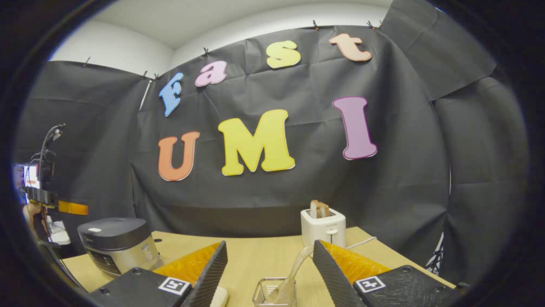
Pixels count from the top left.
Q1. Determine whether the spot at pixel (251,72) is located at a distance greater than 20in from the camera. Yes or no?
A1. yes

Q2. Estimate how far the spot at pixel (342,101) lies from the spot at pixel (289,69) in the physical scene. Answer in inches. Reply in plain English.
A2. The real-world distance between the spot at pixel (289,69) and the spot at pixel (342,101) is approximately 13.1in.

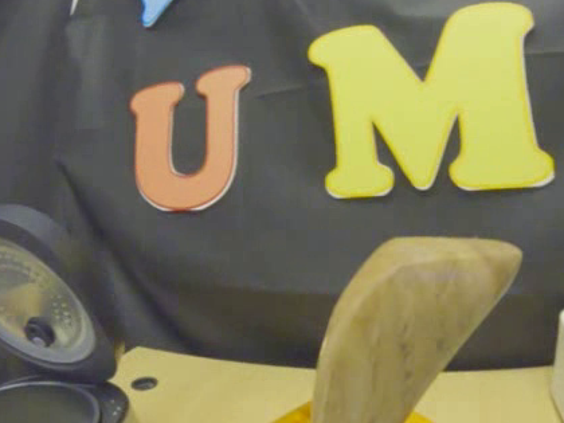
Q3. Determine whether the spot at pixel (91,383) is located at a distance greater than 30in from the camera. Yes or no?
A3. no

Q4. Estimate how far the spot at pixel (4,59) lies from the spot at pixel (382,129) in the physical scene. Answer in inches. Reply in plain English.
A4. The real-world distance between the spot at pixel (382,129) and the spot at pixel (4,59) is approximately 40.5in.

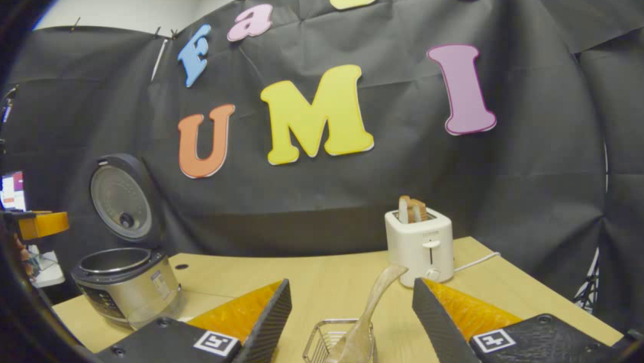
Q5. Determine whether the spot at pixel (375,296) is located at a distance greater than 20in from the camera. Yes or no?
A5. no

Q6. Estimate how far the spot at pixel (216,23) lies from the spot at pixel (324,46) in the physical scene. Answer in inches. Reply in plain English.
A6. The real-world distance between the spot at pixel (324,46) and the spot at pixel (216,23) is approximately 26.7in.

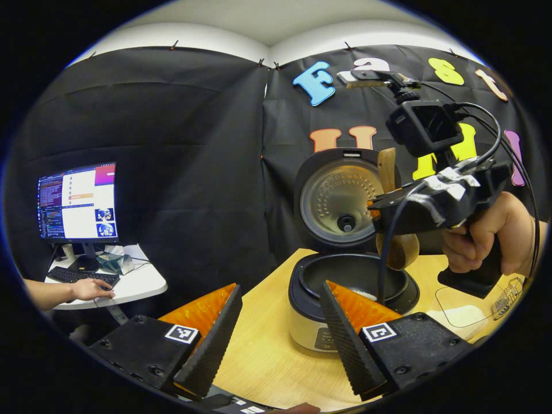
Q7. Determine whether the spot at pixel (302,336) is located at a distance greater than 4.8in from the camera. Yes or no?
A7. yes

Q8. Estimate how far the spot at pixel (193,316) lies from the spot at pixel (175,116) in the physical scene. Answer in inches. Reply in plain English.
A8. The real-world distance between the spot at pixel (175,116) and the spot at pixel (193,316) is approximately 34.5in.

